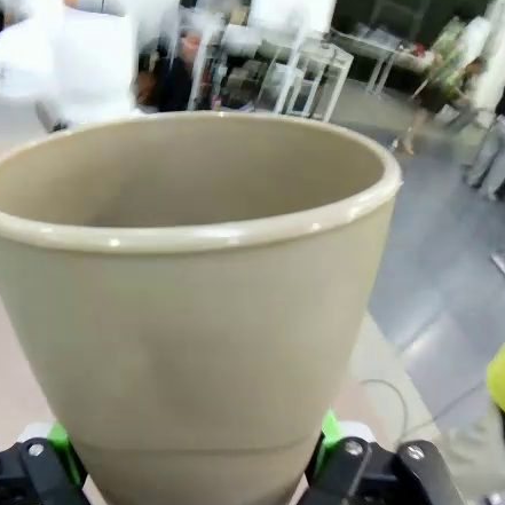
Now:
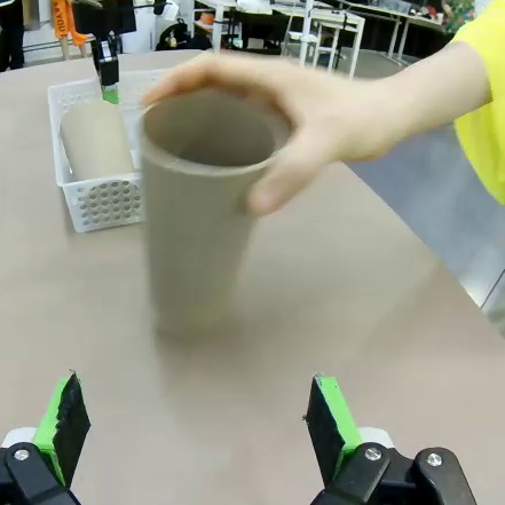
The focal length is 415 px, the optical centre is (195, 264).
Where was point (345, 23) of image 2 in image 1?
[333, 59]
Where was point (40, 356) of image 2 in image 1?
out of view
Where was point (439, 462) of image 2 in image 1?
on the gripper
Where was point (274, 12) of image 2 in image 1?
[263, 41]
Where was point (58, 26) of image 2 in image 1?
hidden
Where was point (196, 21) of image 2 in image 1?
[181, 38]
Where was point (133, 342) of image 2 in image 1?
out of view
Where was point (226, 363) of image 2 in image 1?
out of view
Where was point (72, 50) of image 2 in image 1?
hidden
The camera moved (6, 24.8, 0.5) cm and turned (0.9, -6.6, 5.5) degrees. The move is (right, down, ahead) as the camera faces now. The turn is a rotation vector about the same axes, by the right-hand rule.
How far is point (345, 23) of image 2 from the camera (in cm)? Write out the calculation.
Same point in image 1: (333, 59)
Lens distortion: too large to triangulate
Estimated depth: about 287.1 cm
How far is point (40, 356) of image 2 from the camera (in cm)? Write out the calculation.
Same point in image 1: out of view, so can't triangulate
Estimated depth: about 33.8 cm
